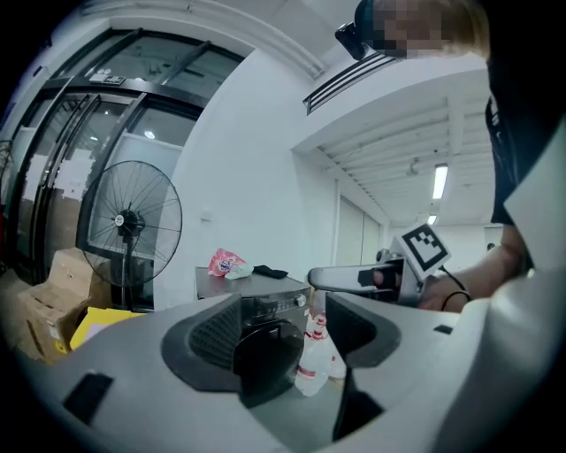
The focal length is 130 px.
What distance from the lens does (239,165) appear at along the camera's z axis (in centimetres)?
129.7

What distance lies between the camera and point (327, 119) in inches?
50.50

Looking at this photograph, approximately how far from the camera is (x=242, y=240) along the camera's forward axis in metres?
1.30

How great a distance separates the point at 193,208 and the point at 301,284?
42.27 inches

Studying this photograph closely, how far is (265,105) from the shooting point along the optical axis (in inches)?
58.92

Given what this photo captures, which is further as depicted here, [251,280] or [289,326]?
[251,280]

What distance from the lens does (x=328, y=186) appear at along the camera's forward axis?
229.9 cm

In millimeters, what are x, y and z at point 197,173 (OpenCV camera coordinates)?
(-802, -487, 1052)

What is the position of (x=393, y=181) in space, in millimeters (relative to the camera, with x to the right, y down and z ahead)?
(2422, -993, 2379)

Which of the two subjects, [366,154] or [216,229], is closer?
[216,229]

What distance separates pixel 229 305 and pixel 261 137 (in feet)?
6.00

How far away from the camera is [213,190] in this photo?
1.14 meters

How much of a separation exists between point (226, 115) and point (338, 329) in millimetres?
1885

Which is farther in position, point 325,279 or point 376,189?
point 376,189

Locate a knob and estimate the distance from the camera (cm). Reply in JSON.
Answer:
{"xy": [301, 300], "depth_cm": 65.6}

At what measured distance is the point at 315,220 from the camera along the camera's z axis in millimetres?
2014

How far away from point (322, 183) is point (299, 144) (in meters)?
0.79

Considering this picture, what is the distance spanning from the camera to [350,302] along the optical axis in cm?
6.8
